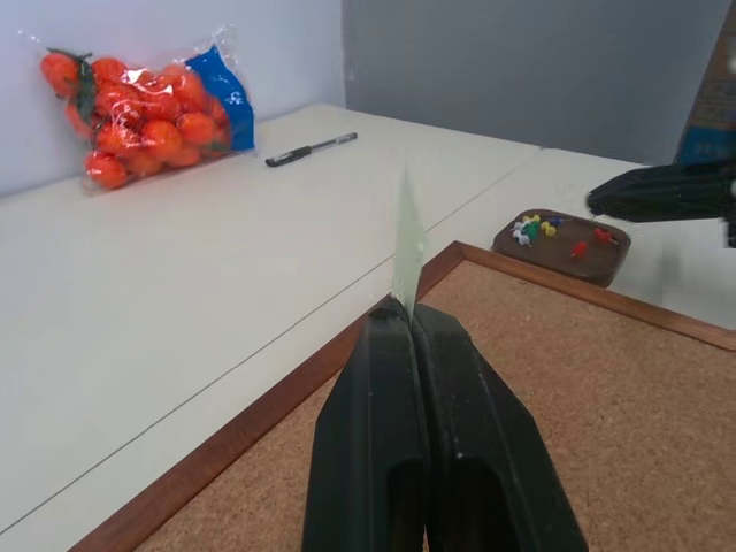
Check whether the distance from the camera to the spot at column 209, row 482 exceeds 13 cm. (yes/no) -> Yes
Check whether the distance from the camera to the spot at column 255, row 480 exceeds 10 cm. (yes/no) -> Yes
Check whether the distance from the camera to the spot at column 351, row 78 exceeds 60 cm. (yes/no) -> Yes
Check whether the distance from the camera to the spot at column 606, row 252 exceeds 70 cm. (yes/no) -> No
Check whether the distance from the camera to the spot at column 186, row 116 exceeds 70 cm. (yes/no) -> No
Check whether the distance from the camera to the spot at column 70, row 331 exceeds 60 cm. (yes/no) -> No
